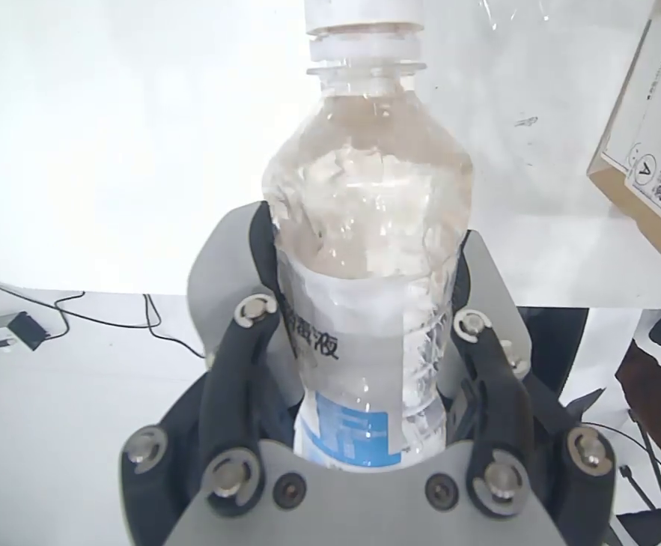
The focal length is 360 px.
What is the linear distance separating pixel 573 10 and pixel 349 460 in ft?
0.75

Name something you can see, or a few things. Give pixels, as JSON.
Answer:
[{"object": "clear plastic water bottle", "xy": [368, 161]}]

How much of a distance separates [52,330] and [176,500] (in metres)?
1.64

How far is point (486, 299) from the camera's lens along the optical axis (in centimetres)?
9.8

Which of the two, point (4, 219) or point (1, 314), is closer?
point (4, 219)

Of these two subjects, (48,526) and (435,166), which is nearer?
(435,166)

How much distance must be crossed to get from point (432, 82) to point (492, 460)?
188 mm

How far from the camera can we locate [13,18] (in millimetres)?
188

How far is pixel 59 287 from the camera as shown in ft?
1.04

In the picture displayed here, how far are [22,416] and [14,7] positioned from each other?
2.15m

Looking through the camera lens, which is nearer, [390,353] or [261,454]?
[261,454]

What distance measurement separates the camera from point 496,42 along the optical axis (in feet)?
0.55

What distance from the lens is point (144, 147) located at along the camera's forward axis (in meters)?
0.23

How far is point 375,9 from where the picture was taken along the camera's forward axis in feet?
0.26

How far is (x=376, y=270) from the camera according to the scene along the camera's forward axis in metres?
0.09

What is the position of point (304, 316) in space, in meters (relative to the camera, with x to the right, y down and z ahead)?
(-0.007, 0.013, 0.107)

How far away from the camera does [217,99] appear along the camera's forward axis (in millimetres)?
206

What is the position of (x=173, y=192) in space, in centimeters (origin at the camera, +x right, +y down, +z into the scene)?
(-10.7, -5.5, 24.8)
